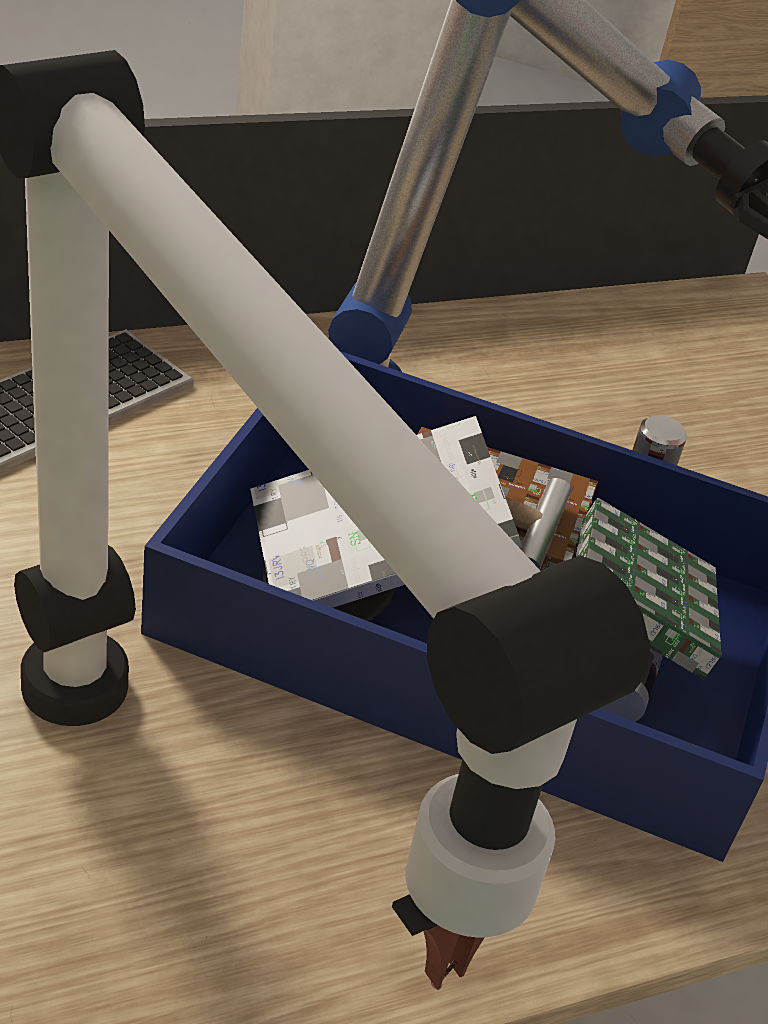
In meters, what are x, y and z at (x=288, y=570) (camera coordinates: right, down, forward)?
(-0.095, 0.058, 1.416)

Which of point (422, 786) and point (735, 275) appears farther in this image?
point (735, 275)

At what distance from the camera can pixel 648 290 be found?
206.7 centimetres

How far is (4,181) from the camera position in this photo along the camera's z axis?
5.494ft

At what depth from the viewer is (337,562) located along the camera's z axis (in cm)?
140.8

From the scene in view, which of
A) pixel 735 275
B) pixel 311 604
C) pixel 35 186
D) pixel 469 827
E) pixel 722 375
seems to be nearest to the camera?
pixel 469 827

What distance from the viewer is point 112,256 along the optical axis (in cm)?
179.4

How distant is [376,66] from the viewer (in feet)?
12.272

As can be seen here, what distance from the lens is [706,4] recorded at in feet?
14.089

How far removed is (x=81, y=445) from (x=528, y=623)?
1.850ft

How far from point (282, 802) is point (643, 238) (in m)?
1.155

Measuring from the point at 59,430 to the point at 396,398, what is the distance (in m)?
0.576

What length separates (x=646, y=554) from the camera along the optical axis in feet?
4.633

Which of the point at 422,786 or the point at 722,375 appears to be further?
the point at 722,375

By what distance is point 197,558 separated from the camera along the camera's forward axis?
1.337m

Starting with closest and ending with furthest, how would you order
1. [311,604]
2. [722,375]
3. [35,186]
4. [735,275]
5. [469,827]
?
[469,827] → [35,186] → [311,604] → [722,375] → [735,275]

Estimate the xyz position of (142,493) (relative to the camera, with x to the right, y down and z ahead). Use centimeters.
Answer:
(-26.8, -2.1, 157.7)

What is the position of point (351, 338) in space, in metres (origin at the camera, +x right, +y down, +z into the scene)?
(-0.038, -0.205, 1.675)

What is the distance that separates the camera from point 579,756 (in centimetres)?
129.2

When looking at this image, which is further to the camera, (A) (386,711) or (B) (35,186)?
(A) (386,711)

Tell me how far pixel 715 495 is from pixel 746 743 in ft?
0.997

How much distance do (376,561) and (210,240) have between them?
1.925 feet

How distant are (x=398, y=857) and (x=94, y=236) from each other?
600 millimetres
